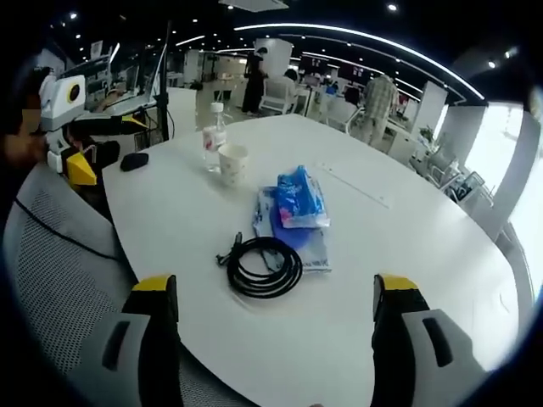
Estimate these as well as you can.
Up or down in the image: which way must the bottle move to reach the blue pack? Down.
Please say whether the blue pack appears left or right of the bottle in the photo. Right.
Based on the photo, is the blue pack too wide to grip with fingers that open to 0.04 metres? Yes.
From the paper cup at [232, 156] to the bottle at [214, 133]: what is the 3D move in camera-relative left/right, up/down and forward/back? Left by 0.044 metres, up by 0.054 metres, back by 0.017 metres.
